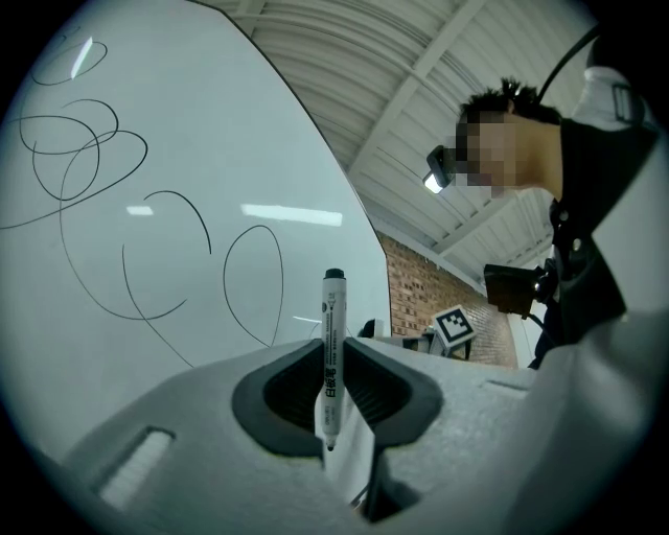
Q1. Distance from the marker at pixel 331,356 to the spot at 471,296?
A) 1.56 metres
B) 3.19 metres
A1. B) 3.19 metres

Q2. For this image, determine the depth of the marker at pixel 331,356.
A) 0.03 metres
B) 0.09 metres
C) 0.05 metres
A2. B) 0.09 metres

Q3. What's the depth of the spot at 254,333 in this frame?
A) 0.25 metres
B) 0.13 metres
A3. B) 0.13 metres

Q4. What's the range from the camera to the spot at 451,282?
A) 1.99 metres
B) 1.21 metres
C) 3.27 metres
A4. A) 1.99 metres

Q5. Checking: how far is the spot at 230,171 from my camera right now?
A) 0.42 metres
B) 0.14 metres
C) 0.24 metres
A5. B) 0.14 metres

